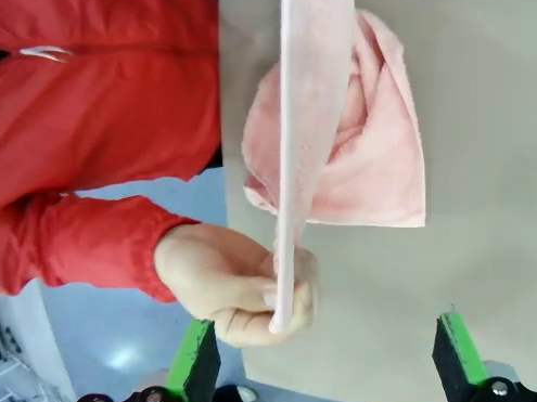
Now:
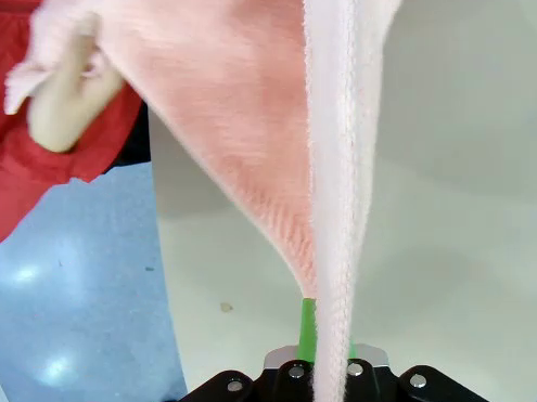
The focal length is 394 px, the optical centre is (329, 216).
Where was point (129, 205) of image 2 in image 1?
[202, 202]
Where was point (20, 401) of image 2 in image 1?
[82, 384]
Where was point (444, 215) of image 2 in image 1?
[457, 201]
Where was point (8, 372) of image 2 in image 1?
[73, 355]
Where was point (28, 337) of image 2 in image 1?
[97, 323]
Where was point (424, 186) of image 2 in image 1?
[440, 177]
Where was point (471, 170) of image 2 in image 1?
[479, 164]
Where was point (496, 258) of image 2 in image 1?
[503, 240]
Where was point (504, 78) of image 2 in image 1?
[506, 85]
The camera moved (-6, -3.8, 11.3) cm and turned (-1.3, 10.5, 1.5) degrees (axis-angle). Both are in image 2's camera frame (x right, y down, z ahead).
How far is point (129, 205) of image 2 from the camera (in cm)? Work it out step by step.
Match in image 1: (202, 202)
Lens distortion: too large to triangulate
Depth by eye ≈ 154.9 cm
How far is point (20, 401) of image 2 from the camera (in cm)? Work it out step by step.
Match in image 1: (82, 384)
Lens distortion: too large to triangulate
Depth by eye ≈ 222.6 cm
